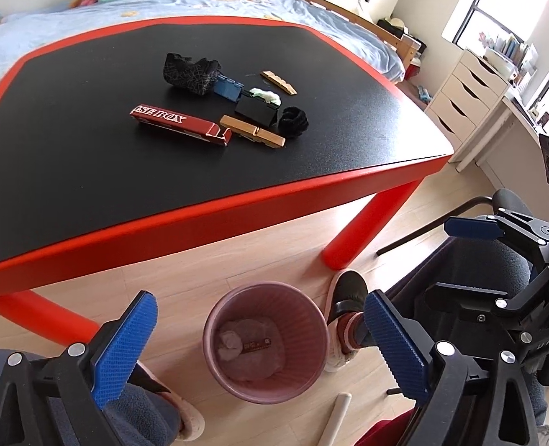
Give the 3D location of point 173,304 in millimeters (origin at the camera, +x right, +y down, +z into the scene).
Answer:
(-237, 194, 556)

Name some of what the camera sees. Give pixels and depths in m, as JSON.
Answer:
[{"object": "pink bin", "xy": [265, 342], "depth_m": 0.541}, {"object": "white cloth", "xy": [230, 342], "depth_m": 0.524}]

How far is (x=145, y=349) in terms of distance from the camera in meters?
0.48

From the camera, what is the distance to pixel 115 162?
0.17m

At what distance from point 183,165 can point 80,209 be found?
8.7 centimetres

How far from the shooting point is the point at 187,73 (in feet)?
0.73

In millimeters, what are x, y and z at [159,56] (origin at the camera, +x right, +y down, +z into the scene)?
(-157, -234, 279)

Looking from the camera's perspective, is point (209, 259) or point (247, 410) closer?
point (247, 410)

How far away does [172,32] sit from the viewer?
0.34 m

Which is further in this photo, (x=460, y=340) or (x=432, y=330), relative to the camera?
(x=432, y=330)

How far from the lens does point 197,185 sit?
0.593 feet

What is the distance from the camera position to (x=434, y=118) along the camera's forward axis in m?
1.30

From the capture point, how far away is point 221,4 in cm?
76.0

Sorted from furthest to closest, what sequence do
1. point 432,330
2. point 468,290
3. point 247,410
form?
point 247,410
point 432,330
point 468,290

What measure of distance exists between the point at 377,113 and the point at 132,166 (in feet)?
1.03

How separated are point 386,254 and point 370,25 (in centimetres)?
101.1

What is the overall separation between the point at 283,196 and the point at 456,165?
1660 mm

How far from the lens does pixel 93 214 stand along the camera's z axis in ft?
0.48
